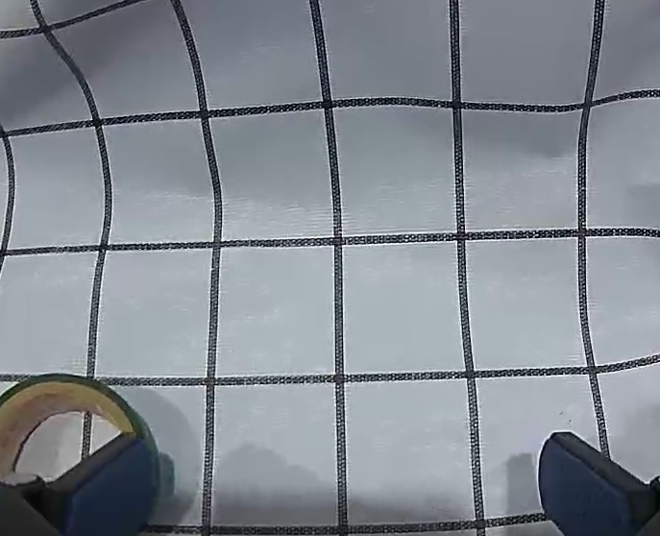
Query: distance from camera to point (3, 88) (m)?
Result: 0.166 m
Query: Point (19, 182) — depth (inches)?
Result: 7.4 in
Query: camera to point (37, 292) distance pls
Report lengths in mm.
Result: 187 mm
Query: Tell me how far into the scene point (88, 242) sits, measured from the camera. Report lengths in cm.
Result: 19.0 cm
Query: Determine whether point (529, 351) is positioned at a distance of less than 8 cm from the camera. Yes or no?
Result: No
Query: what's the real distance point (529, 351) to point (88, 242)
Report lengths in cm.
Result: 12.0 cm
